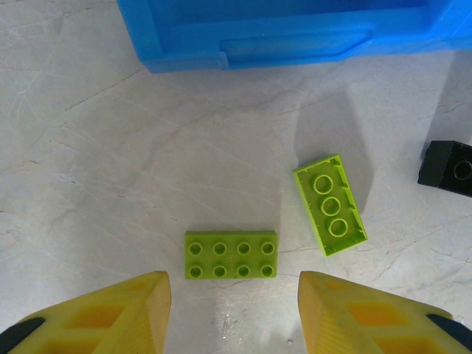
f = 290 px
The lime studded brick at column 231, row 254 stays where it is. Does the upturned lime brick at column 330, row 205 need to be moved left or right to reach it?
Left.

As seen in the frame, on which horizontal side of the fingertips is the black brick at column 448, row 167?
Right.

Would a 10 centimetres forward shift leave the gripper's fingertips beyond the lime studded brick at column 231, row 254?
Yes.

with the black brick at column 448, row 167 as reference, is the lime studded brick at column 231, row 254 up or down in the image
Down.

